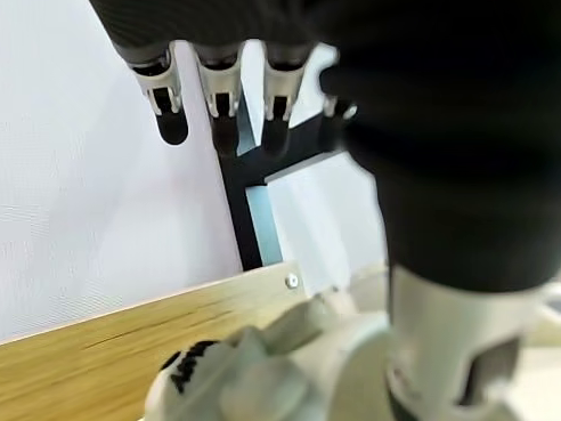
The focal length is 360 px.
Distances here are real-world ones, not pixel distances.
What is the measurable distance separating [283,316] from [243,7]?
0.323 ft

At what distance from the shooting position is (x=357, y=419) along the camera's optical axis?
8.0 cm

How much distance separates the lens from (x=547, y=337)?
0.458 feet

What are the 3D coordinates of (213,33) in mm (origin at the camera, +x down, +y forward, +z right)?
(-35, 69, -13)

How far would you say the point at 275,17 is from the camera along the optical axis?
60 mm

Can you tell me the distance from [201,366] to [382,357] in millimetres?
48

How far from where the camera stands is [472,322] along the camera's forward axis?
0.201ft

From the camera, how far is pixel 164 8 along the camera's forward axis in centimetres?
6.1

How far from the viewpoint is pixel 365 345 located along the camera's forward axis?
9.6 centimetres

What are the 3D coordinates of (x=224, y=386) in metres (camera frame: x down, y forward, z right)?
(0.036, 0.073, -0.012)

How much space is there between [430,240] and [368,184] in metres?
0.350

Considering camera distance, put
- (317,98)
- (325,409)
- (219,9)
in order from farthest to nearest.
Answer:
(317,98) → (325,409) → (219,9)

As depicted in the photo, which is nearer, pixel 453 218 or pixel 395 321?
pixel 453 218

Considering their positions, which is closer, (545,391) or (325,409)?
(325,409)

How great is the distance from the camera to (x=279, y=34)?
0.219 ft

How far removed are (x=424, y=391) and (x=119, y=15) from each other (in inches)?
3.75

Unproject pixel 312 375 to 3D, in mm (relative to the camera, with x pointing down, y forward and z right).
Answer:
(42, 90, 8)

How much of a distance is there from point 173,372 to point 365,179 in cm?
33.8

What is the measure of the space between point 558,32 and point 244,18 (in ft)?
0.154

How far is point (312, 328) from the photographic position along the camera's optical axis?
109mm

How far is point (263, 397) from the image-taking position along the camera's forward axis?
76 millimetres

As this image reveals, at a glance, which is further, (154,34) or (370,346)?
(370,346)

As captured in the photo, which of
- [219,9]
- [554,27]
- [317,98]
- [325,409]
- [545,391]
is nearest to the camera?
[554,27]
